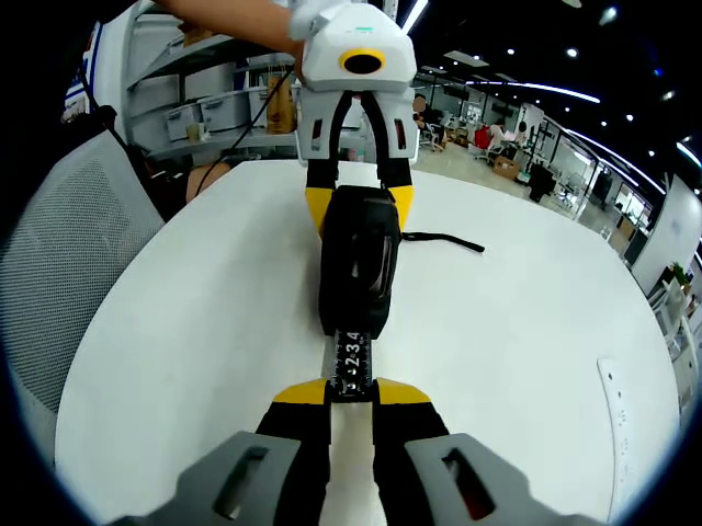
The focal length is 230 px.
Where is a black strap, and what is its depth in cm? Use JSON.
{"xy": [410, 236], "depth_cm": 25.3}
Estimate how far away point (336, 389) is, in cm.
11.3
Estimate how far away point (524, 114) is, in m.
3.441
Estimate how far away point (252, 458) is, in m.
0.047
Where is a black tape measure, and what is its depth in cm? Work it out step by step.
Pixel: (352, 377)
Opposite edges: (333, 367), (371, 367)
Size in pixels = 371 - 333 = 38 px
True size ≈ 2.1 cm
Distance from the camera = focal length · true size / size in pixels = 230 · 2.1 / 38 = 12.7 cm
